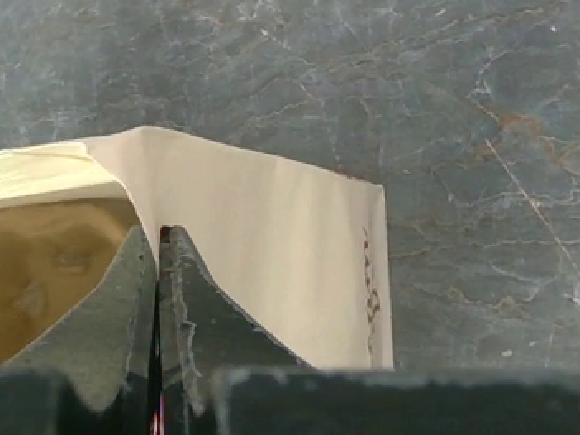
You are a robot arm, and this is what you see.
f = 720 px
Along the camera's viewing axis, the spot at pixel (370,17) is 0.37 m out.
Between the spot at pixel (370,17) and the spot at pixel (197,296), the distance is 0.30 m.
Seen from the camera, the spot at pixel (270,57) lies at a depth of 0.39 m.
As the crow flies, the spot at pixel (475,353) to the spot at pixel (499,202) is 0.07 m.
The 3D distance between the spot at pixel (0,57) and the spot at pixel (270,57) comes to 0.20 m.
